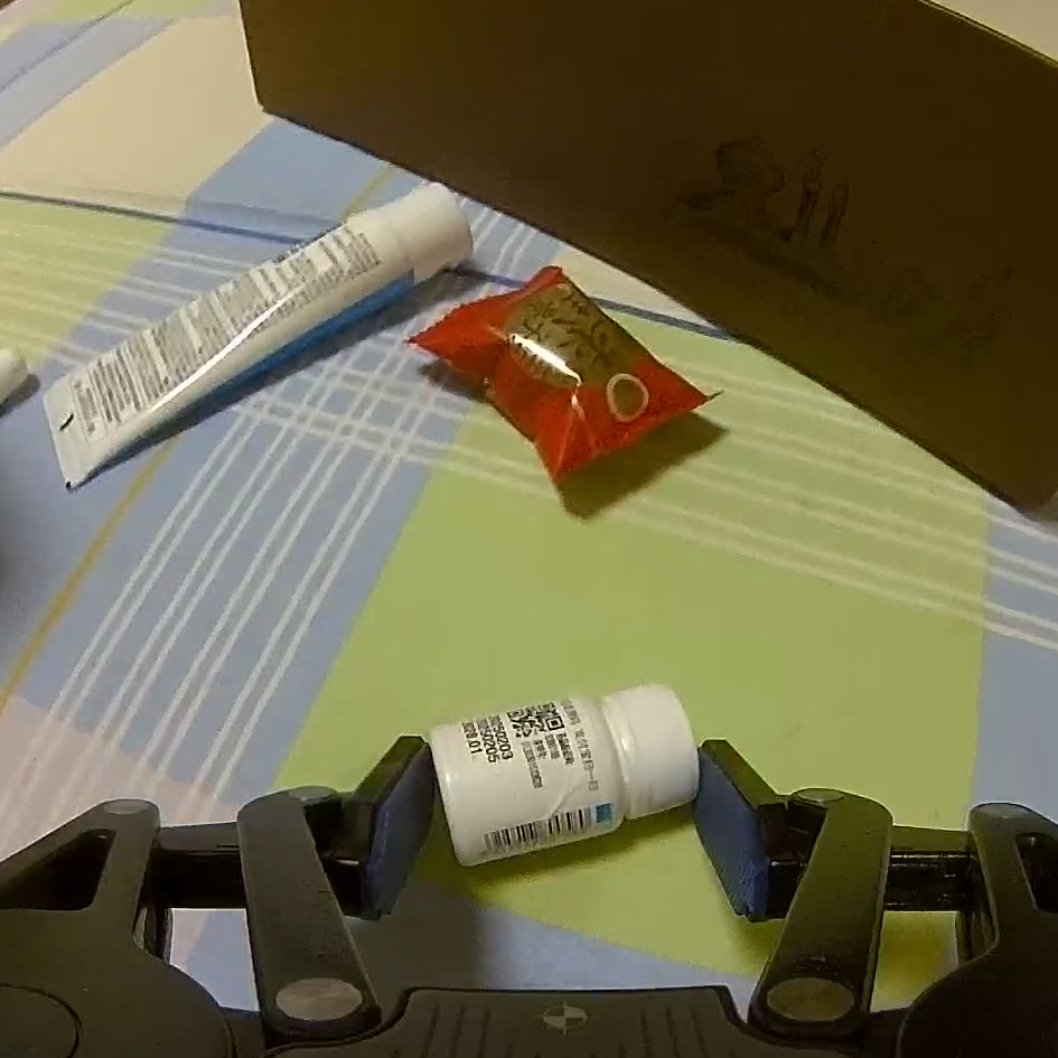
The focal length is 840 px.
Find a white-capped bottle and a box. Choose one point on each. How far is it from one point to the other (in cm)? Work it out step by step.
White-capped bottle: at (543, 775), depth ≈ 13.1 cm
Box: at (767, 68), depth ≈ 16.9 cm
Gap in the image plane ≈ 15.8 cm
Depth gap = 16.9 − 13.1 = 3.8 cm
Straight-line distance = √(gap in the image plane² + depth gap²) = √(15.8² + 3.8²) = 16.3 cm
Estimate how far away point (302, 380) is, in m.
0.228
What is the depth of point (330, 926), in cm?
6.8
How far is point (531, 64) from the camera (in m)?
0.212
